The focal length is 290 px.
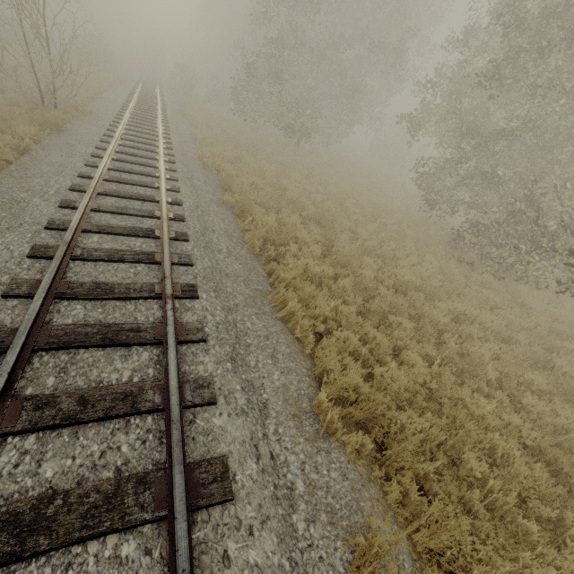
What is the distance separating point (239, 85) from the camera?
2088 cm

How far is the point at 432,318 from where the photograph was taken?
6879 millimetres

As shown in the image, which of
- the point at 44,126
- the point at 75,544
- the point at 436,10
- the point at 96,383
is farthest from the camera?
the point at 436,10

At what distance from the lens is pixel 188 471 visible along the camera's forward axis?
271cm

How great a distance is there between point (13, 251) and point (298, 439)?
5206 mm

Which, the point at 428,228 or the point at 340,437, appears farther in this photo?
the point at 428,228

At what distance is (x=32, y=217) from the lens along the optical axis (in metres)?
5.48

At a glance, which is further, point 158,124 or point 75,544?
point 158,124

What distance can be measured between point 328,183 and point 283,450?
15.9m

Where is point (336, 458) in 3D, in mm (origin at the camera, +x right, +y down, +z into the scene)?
(597, 2061, 3443)

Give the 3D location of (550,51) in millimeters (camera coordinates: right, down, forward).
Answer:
(7209, -6447, 7859)

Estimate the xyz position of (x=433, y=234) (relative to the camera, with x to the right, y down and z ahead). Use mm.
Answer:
(7456, -2668, 14594)

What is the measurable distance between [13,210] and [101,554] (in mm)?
6427

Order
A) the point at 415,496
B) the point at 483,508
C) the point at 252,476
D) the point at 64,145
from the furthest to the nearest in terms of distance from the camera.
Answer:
the point at 64,145 > the point at 483,508 > the point at 415,496 > the point at 252,476

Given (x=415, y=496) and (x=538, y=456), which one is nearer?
(x=415, y=496)

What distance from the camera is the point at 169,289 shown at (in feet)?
14.7

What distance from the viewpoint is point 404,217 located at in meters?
14.4

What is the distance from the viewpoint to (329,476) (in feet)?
10.6

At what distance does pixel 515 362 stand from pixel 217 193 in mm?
9809

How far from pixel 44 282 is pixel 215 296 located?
2.36 m

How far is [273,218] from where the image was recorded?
30.1 feet
